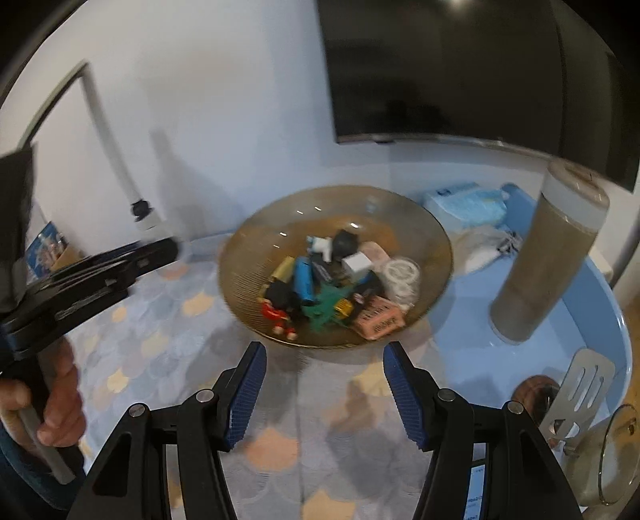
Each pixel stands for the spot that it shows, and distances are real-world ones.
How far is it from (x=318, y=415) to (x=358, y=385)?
0.05 meters

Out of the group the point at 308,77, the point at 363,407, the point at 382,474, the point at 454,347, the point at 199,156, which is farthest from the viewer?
the point at 199,156

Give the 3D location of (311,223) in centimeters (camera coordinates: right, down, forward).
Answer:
(-1.7, -9.0, 37.0)

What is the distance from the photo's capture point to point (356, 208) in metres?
0.36

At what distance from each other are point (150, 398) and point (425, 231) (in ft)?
1.37

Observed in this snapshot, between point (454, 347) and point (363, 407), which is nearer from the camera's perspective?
point (363, 407)

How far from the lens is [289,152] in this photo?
362mm

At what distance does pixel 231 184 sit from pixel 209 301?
0.21 meters

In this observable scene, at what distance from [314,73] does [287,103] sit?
6.4cm

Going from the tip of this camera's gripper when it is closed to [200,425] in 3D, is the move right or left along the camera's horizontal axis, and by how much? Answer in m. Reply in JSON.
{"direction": "left", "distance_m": 0.038}

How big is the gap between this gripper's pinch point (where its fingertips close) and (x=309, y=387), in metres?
0.12

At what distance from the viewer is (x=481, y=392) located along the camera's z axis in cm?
19.5

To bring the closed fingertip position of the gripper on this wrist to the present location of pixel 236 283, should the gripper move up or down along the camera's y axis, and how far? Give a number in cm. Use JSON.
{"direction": "up", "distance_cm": 3.6}

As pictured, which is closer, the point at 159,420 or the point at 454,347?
the point at 159,420

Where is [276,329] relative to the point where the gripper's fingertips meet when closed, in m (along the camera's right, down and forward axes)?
(-0.045, 0.008, 0.103)

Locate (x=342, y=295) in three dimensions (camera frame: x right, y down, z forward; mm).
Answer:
(21, 13, 261)

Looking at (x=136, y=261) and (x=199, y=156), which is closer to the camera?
(x=136, y=261)

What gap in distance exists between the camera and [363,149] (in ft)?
1.20

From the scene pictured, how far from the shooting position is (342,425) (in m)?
0.20

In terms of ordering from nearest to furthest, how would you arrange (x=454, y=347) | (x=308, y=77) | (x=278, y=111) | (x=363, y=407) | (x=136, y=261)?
(x=136, y=261), (x=363, y=407), (x=454, y=347), (x=308, y=77), (x=278, y=111)

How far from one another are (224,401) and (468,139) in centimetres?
37.4

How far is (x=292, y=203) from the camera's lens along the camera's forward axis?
1.166 ft

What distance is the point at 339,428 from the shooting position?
199 mm

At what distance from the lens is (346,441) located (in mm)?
189

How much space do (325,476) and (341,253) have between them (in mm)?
268

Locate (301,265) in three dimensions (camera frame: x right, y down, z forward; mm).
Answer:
(-27, -22, 318)

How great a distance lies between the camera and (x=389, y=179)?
0.41 metres
